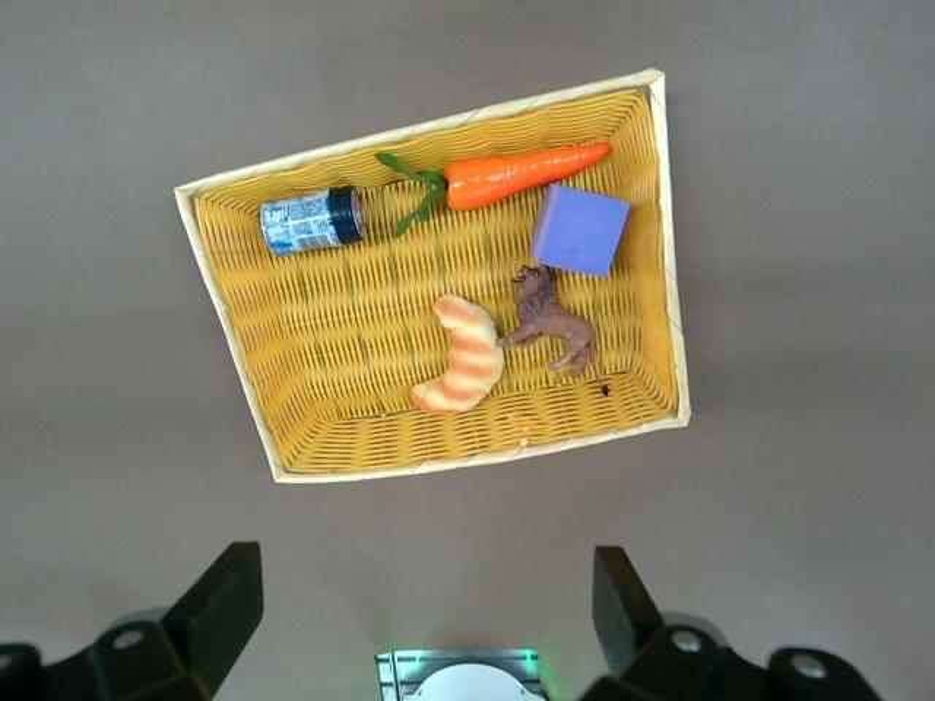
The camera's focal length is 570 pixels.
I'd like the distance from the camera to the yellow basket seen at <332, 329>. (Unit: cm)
54.6 cm
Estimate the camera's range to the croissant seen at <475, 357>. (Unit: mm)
510 mm
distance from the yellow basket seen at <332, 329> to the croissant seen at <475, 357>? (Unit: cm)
14.5 cm
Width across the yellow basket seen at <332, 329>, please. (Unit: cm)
38.3 cm
